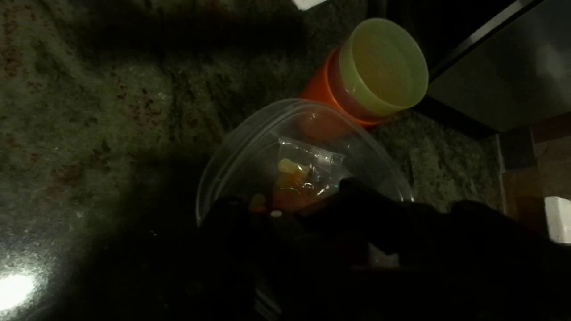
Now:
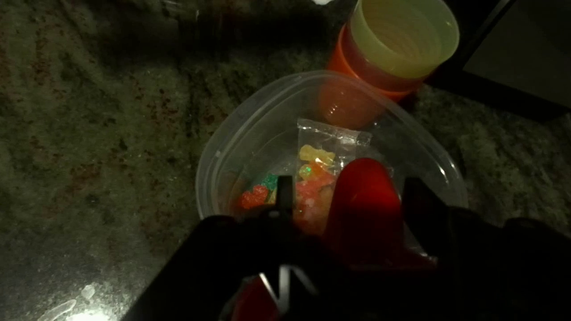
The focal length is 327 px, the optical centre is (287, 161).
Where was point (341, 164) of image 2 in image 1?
[315, 177]
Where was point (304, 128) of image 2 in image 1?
[284, 143]
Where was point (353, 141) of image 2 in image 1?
[328, 159]
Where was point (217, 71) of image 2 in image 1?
[200, 73]
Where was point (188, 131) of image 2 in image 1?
[172, 135]
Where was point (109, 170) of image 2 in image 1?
[92, 172]
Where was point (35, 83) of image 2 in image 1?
[6, 73]
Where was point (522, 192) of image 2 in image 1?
[453, 200]
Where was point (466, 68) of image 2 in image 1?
hidden
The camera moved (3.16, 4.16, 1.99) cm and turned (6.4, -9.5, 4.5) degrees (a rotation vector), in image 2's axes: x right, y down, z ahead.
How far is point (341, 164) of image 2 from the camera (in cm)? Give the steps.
In image 1: (315, 177)
Lens distortion: small
Without the rotation = (315, 177) rotated by (-6.4, 9.5, -4.5) degrees = (374, 210)
Parallax in y = 210 - 164 = 46 px
Pixels from centre = 210 - 161 = 49 px
Depth = (focal length * move down - pixels from centre * move ahead) / parallax = (327 * 4.16 - 49 * 1.99) / 46 = (1360.32 - 97.51) / 46 = 1262.81 / 46 = 27.5 cm
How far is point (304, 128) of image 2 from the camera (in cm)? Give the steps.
In image 1: (284, 143)
Lens distortion: small
Without the rotation = (284, 143) rotated by (-6.4, 9.5, -4.5) degrees = (339, 178)
Parallax in y = 178 - 128 = 50 px
Pixels from centre = 178 - 161 = 17 px
Depth = (focal length * move down - pixels from centre * move ahead) / parallax = (327 * 4.16 - 17 * 1.99) / 50 = (1360.32 - 33.83) / 50 = 1326.49 / 50 = 26.5 cm
